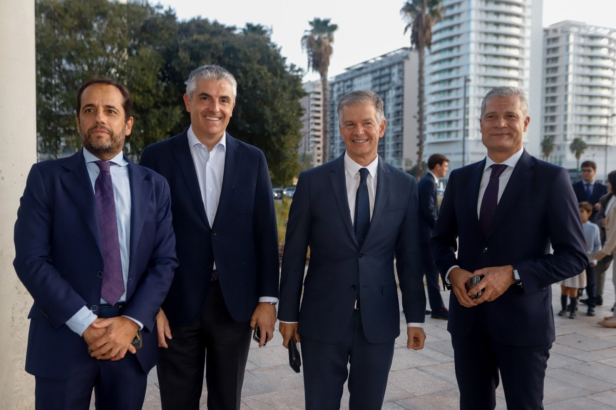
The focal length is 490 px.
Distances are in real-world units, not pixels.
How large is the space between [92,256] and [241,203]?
0.82m

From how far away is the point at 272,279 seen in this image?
2688 millimetres

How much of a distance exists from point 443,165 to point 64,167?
541 centimetres

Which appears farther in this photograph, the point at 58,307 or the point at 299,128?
the point at 299,128

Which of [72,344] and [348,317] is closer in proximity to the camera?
[72,344]

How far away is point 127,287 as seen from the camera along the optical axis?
7.14ft

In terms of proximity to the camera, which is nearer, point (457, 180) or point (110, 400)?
point (110, 400)

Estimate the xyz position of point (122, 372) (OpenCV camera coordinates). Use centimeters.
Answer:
(-81, 73, 215)

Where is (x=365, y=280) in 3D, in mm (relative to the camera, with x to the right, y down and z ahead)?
(283, 375, 2445)

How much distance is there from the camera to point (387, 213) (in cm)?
250

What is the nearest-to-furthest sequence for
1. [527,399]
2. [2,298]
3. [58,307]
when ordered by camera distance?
1. [58,307]
2. [527,399]
3. [2,298]

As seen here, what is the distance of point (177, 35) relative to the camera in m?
20.4

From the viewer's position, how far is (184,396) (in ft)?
8.71

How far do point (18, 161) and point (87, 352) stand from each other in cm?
165

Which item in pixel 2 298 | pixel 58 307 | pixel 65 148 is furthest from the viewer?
pixel 65 148

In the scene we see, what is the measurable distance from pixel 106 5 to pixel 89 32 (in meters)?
1.21

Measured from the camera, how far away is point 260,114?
19.8 meters

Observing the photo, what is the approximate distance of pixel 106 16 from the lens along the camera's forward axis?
18.1m

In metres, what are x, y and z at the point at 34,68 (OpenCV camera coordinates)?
(-1.86, -0.93, 3.36)

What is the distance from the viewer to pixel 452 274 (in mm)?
2537

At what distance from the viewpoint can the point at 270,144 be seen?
20531 millimetres

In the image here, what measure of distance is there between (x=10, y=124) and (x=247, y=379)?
264cm

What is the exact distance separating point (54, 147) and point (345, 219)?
60.2ft
